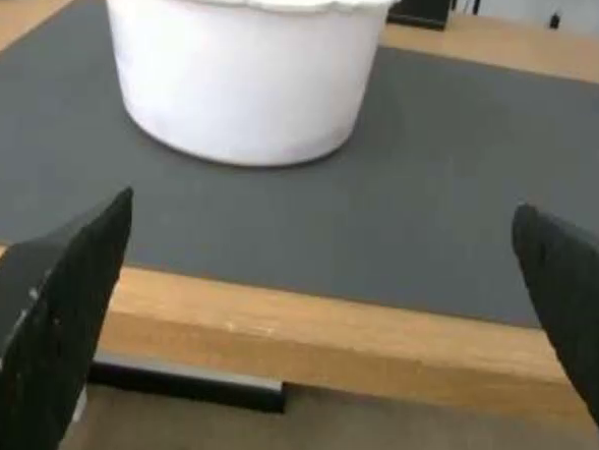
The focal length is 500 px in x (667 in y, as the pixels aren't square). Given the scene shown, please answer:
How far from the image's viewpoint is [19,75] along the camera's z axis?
403mm

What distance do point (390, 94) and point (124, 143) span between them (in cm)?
26.4

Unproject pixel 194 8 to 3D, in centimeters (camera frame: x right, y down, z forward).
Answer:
(-6.3, -9.6, 29.0)

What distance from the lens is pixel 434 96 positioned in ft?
1.658

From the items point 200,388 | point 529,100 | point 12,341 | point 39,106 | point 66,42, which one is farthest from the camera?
point 200,388

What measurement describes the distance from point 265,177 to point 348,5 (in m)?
0.102

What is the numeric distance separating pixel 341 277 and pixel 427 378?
6.2 cm

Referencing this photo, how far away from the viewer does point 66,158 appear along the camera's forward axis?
0.326m

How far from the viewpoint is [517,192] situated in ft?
1.252

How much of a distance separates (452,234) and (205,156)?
0.562 feet

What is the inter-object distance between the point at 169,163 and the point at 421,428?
1091mm

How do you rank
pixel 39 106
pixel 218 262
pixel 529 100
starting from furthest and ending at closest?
pixel 529 100, pixel 39 106, pixel 218 262

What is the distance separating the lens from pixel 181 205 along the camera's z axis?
0.309 m

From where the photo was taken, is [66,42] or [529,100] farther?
[529,100]

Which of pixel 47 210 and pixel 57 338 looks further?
pixel 47 210

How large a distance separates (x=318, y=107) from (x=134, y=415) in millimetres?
1002

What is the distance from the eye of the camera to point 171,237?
0.285 meters

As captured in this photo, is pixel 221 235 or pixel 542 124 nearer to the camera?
pixel 221 235

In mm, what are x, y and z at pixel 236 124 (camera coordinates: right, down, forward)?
(-43, -50, 329)

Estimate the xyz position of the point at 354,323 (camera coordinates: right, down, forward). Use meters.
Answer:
(0.028, 0.038, 0.260)

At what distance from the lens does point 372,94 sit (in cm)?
48.7

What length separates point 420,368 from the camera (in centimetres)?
25.5

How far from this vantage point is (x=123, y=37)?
1.069 feet
